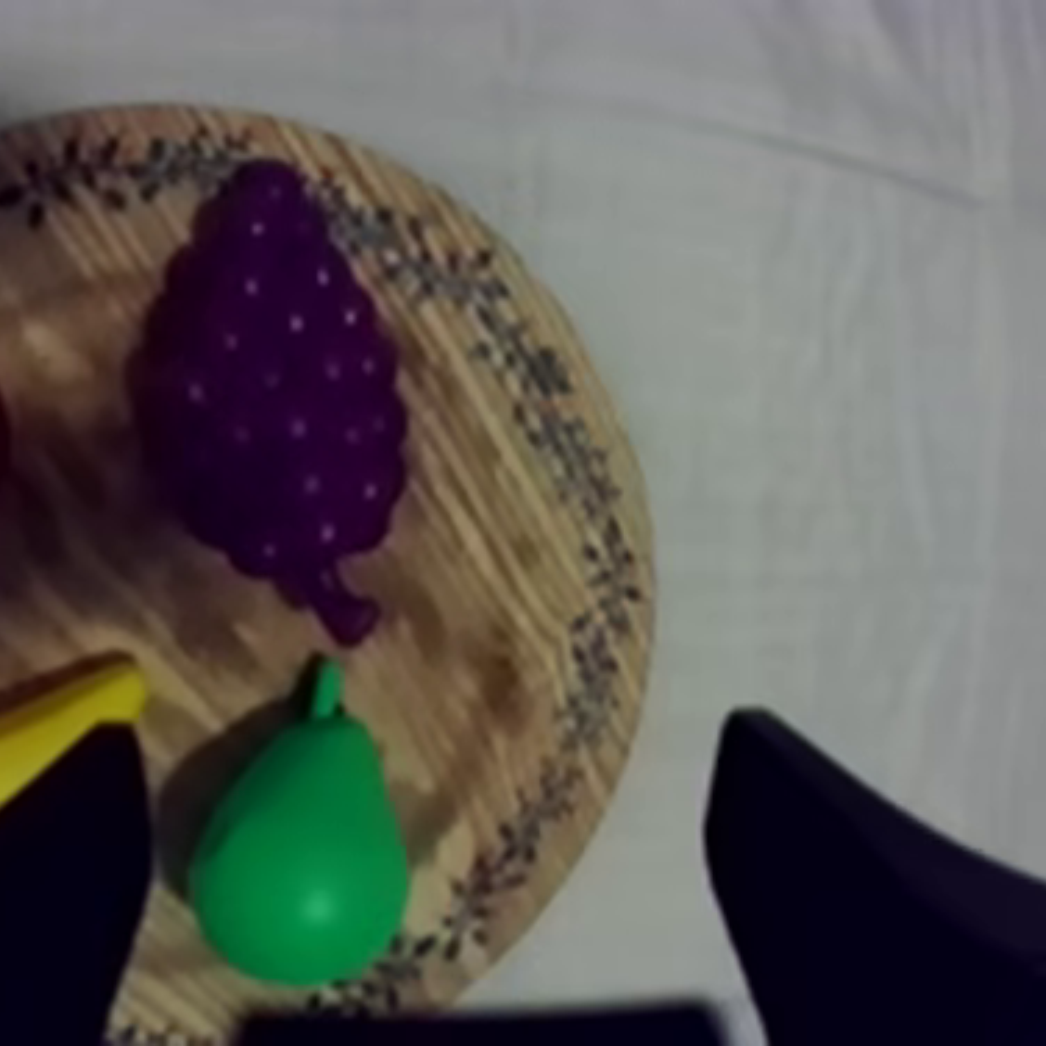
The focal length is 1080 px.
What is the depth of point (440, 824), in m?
0.36
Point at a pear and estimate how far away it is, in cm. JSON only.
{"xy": [299, 863], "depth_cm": 29.2}
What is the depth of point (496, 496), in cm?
35.2
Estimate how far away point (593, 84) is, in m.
0.35
